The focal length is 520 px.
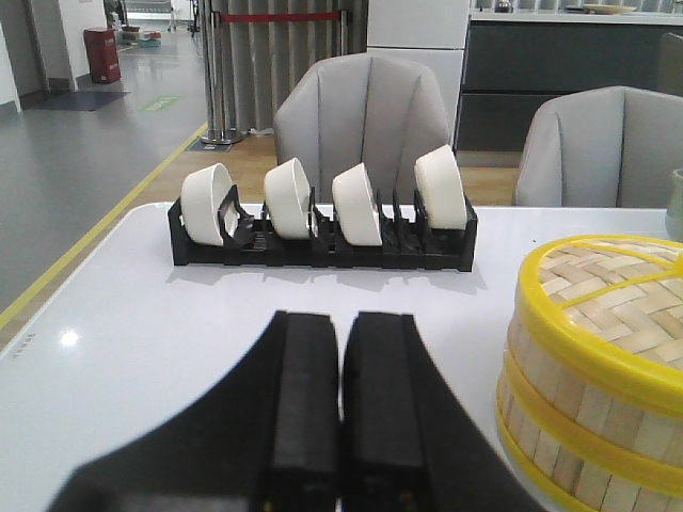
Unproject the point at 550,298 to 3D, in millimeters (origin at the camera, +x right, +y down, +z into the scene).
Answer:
(154, 49, 390)

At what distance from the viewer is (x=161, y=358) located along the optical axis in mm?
539

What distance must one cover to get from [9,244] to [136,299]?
7.933 ft

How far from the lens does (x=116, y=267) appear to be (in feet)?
2.32

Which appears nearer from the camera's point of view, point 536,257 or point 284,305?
point 536,257

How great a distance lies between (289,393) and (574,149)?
1.11 metres

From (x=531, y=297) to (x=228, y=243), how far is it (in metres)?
0.43

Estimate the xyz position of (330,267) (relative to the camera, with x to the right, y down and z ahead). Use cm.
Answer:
(-1.7, 4.8, 71.9)

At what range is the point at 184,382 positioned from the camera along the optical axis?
508mm

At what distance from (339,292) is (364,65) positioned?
1116 millimetres

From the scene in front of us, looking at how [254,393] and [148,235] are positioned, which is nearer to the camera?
[254,393]

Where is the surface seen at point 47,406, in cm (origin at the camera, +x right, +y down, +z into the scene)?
(-26.6, 15.7, 47.5)

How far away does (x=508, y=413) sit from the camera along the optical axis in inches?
17.22

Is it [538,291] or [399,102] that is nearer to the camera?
[538,291]

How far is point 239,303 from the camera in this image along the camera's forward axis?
635 mm

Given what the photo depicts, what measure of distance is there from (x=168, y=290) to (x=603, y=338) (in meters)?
0.50

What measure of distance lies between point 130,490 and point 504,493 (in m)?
0.05

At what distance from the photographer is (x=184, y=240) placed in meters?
0.70

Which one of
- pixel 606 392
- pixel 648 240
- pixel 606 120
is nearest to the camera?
pixel 606 392

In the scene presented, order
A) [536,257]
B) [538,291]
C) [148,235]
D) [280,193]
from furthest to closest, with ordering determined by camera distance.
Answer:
1. [148,235]
2. [280,193]
3. [536,257]
4. [538,291]

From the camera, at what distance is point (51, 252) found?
2.56 meters

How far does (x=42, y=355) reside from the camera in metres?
0.54

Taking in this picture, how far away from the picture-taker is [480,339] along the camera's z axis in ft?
1.90
